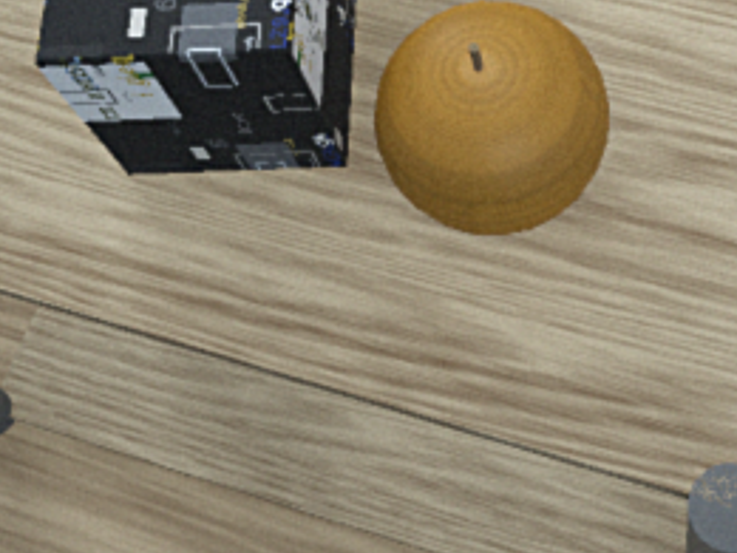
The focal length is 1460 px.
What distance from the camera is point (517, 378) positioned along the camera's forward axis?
0.382 metres

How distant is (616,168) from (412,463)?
302mm

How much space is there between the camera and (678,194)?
390 mm

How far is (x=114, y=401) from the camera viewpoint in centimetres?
71.0

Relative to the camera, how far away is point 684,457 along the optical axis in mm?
367

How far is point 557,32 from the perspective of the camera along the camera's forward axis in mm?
360

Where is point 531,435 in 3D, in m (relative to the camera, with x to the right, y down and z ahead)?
(0.042, 0.040, 0.376)

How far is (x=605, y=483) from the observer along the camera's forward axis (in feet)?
2.139

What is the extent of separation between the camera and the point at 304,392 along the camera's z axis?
693 mm

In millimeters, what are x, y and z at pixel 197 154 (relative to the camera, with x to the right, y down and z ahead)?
(-47, -34, 408)

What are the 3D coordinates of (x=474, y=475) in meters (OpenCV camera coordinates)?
(0.048, 0.088, 0.665)

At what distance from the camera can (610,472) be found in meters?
0.370

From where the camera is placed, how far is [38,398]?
28.28 inches
